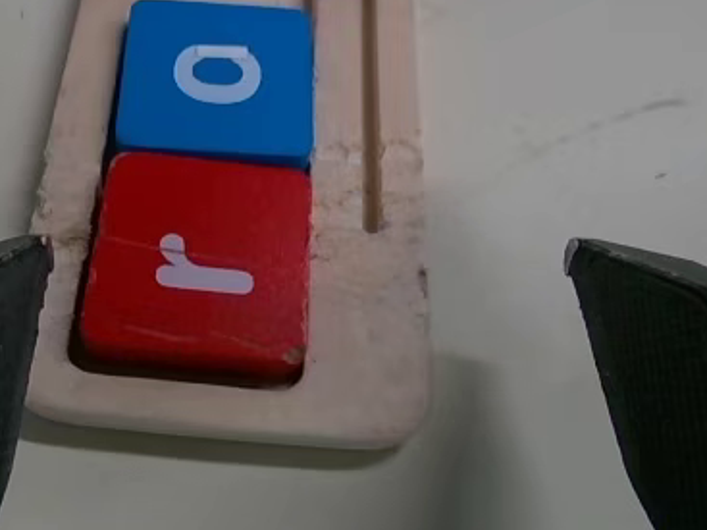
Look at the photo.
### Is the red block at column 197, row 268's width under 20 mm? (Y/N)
N.

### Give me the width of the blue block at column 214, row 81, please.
Around 31 mm.

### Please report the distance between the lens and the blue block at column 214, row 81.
Around 122 mm.

